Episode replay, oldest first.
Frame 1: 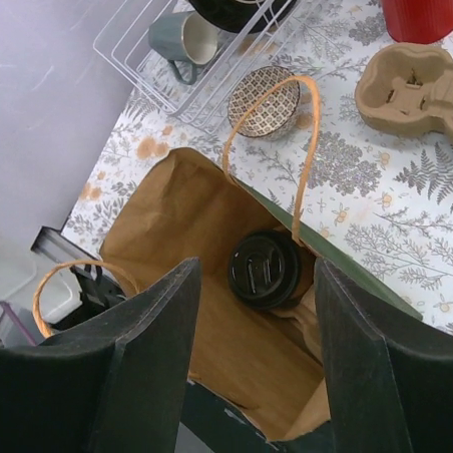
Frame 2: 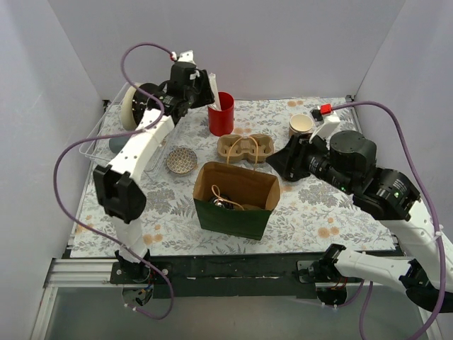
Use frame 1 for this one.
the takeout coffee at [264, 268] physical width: 79 mm
